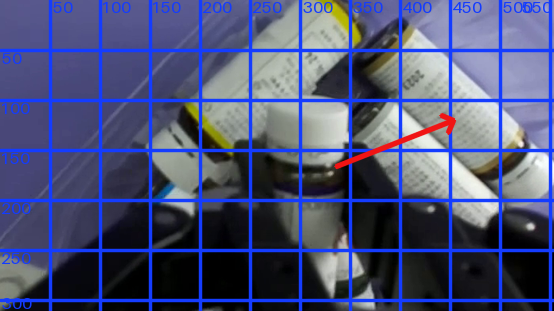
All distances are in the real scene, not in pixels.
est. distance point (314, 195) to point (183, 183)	50 mm.
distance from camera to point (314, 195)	156 mm.
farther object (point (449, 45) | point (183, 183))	Point (449, 45).
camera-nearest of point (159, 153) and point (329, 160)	Point (329, 160).
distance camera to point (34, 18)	214 mm.
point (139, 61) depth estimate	221 mm.
